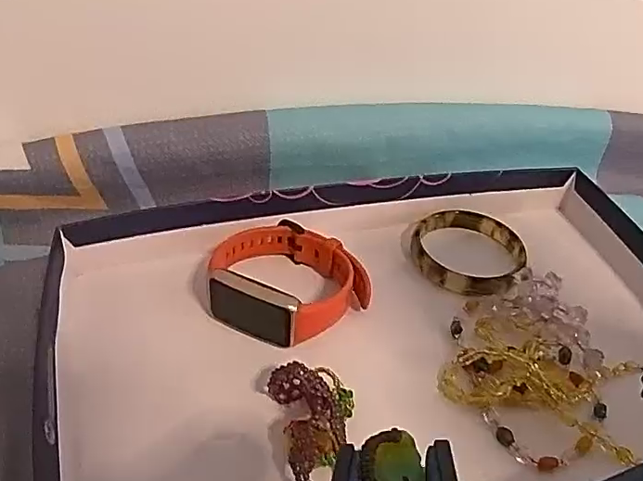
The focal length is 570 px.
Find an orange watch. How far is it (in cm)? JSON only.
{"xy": [242, 302], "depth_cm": 22.9}
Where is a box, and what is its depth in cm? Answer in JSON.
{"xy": [160, 457], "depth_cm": 19.3}
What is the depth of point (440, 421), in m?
0.223
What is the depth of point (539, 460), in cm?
21.3
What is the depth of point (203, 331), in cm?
23.9
